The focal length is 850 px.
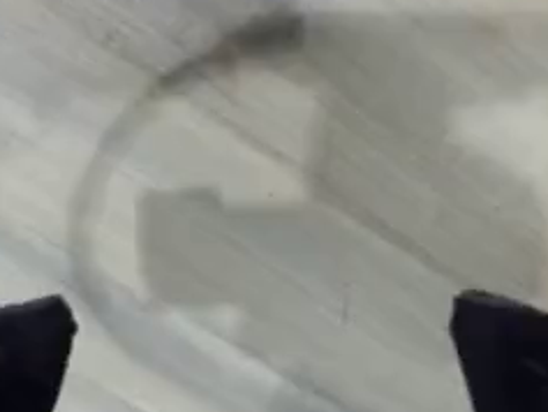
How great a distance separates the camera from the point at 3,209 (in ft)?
1.346

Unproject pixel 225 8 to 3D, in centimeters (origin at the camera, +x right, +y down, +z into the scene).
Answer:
(-2.3, -9.1, 39.6)

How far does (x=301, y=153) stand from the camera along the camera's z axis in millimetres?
410

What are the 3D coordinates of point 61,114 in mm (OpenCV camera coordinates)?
(-101, -43, 402)

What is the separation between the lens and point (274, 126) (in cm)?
40.7

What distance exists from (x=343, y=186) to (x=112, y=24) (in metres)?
0.133

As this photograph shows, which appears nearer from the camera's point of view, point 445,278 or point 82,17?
point 82,17

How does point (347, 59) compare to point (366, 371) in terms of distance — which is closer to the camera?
point (347, 59)

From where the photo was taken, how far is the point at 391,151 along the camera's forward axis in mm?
412

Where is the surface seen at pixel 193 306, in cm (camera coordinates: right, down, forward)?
(-4.1, 5.1, 42.3)

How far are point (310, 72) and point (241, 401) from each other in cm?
17.1

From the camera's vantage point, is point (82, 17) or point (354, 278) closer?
point (82, 17)

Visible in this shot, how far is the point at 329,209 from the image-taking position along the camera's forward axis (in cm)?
41.6

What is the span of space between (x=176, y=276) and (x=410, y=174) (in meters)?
0.125

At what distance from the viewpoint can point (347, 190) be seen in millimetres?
415

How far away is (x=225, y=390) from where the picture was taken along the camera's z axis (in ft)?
1.421

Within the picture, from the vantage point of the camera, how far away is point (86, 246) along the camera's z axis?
1.363 ft

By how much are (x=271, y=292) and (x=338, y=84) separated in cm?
10.7

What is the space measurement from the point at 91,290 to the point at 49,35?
0.407ft

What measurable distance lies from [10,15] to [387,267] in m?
0.216

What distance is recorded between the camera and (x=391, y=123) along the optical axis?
40.9cm
